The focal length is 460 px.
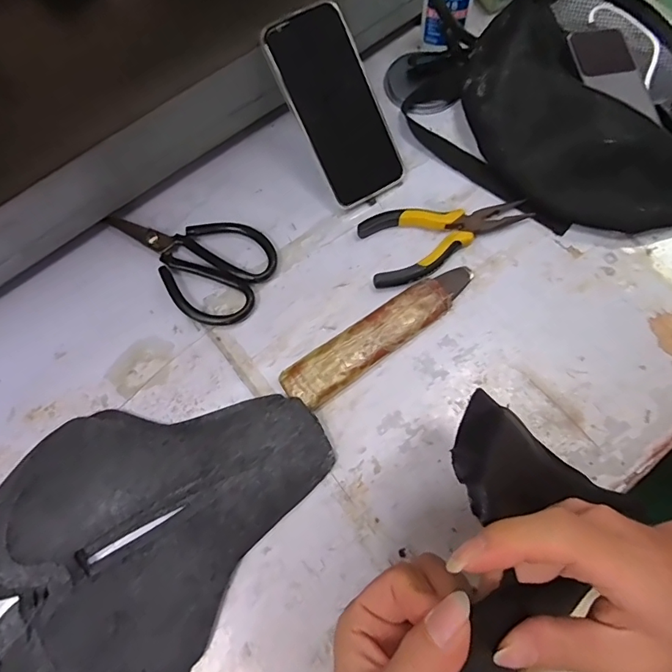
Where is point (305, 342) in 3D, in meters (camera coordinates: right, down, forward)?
(-0.027, 0.006, 0.408)

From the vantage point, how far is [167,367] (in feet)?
1.336

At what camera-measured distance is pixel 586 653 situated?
0.692ft

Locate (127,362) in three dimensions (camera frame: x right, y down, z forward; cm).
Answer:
(-18.4, 2.3, 40.9)

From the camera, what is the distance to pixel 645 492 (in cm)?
120.9

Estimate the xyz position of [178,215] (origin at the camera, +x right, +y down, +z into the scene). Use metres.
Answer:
(-0.154, -0.118, 0.450)

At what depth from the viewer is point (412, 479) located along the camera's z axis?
0.367 m

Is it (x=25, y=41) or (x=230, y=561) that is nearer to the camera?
(x=230, y=561)

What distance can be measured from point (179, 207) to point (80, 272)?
0.112 meters

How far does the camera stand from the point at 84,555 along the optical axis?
0.350 m

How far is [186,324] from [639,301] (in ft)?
1.313

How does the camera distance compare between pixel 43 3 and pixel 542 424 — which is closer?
pixel 542 424

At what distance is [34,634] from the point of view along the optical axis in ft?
1.089

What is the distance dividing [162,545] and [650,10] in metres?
0.674

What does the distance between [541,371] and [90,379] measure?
0.389 m

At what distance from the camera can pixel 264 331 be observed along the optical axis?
0.415 metres

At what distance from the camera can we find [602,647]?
213 millimetres

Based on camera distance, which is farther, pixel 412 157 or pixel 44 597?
pixel 412 157

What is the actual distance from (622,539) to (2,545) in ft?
1.371

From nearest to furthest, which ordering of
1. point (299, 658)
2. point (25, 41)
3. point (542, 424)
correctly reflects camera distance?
point (299, 658) < point (542, 424) < point (25, 41)

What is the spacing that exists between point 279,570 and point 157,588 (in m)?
0.089

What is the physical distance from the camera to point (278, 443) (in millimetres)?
371

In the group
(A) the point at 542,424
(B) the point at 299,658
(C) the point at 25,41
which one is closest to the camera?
(B) the point at 299,658
